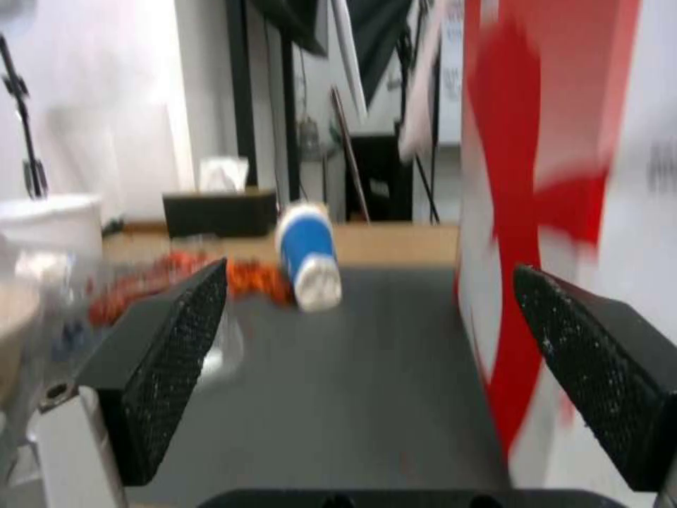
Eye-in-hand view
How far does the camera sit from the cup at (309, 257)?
45.1 centimeters
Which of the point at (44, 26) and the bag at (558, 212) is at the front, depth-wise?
the bag at (558, 212)
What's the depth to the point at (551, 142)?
16.7 centimeters
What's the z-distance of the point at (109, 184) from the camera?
88.1 centimeters
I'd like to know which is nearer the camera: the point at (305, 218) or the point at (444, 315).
the point at (444, 315)
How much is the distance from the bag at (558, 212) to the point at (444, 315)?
27.4 centimeters
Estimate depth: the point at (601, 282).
14.8 centimeters
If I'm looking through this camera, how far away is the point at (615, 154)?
13.7 centimeters
